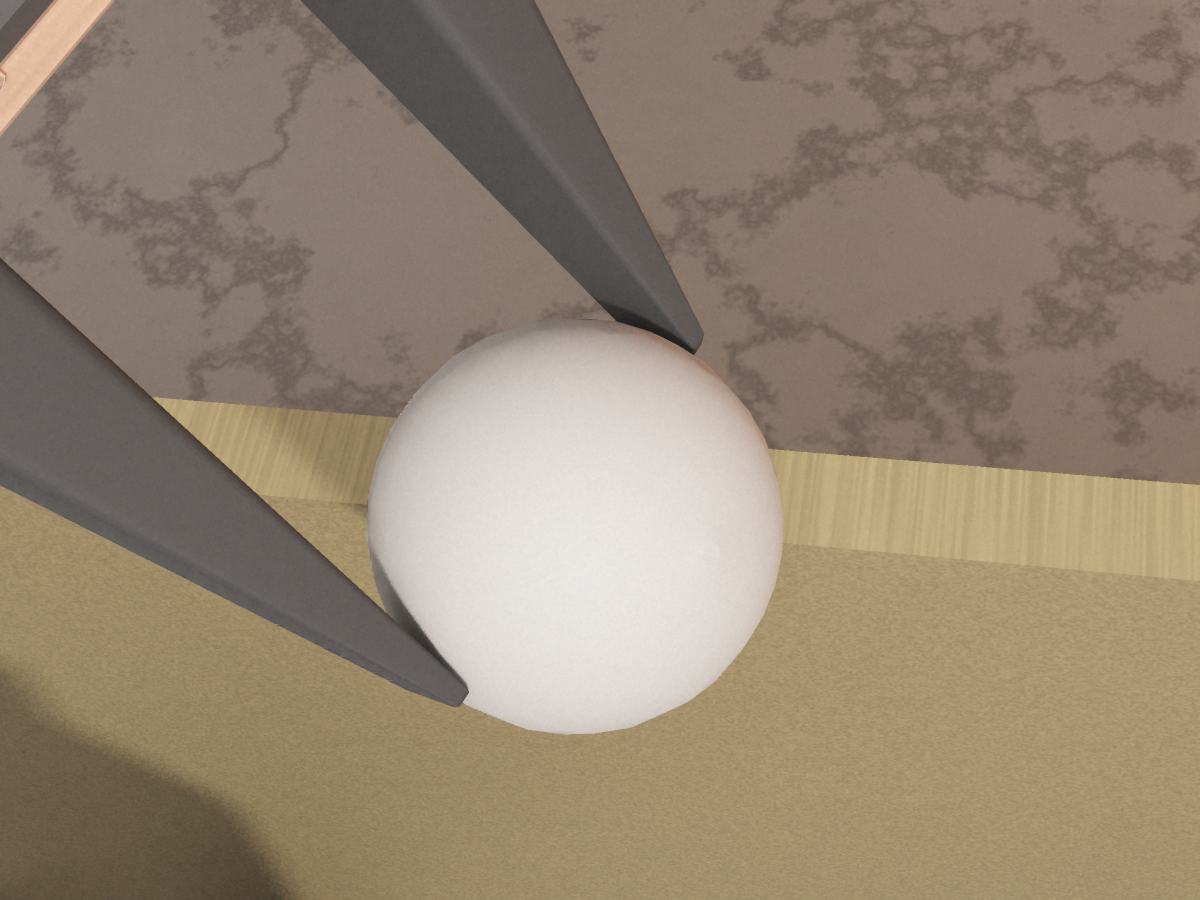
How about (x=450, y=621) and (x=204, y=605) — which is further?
(x=204, y=605)

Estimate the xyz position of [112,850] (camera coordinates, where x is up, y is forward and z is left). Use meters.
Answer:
(-0.113, 0.570, 0.138)

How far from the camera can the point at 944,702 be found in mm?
410

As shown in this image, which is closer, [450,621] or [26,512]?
[450,621]

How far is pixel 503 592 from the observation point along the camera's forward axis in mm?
295

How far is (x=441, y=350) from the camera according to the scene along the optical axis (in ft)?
5.326

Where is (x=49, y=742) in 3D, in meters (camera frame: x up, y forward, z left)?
(-0.074, 0.509, 0.139)

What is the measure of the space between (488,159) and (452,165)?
1.439 m

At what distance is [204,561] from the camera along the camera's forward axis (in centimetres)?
27.1

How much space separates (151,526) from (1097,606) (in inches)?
7.18

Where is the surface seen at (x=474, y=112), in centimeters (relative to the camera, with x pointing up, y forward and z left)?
(5.0, 30.0, 1.9)

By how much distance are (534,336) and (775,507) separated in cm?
4.6

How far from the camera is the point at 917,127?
170.4cm

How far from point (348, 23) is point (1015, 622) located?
169 millimetres

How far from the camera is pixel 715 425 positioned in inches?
12.03

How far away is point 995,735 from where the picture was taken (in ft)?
1.372

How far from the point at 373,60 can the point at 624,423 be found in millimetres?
67

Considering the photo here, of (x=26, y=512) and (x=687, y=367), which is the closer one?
(x=687, y=367)

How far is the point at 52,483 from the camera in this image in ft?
0.835

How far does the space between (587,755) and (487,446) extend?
17.8 cm

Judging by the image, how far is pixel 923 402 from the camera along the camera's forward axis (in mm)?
1550
